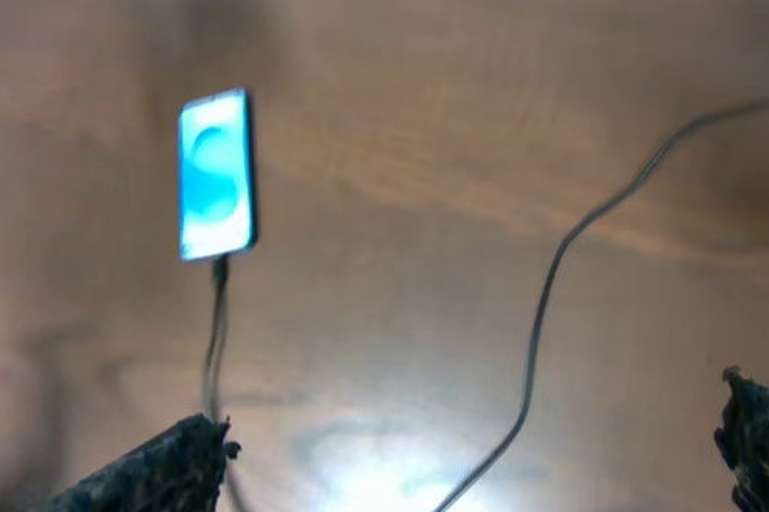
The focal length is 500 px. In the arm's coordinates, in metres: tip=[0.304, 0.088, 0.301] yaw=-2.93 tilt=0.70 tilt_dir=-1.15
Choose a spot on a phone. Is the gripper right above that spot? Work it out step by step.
Phone: at (217, 208)
Going straight down, the gripper lands at: (522, 402)
Gap right in the picture ≈ -0.276 m
Gap up in the picture ≈ 0.172 m
Picture right, in the arm's axes = (cos(yaw), sin(yaw)) = (cos(-2.93), sin(-2.93)) = (-0.978, -0.210)
Picture up, in the arm's axes = (-sin(yaw), cos(yaw)) = (0.210, -0.978)
Move = gap right · picture right + gap up · picture up = -0.276 · (-0.978, -0.210) + 0.172 · (0.210, -0.978) = (0.306, -0.110) m
Goal = tip + move = (0.304, 0.088) + (0.306, -0.110) = (0.610, -0.022) m
Distance to move = √(0.306² + (-0.110)²) = 0.325 m
Lined up (within 0.02 m)? 0.325 ≥ 0.02, so no
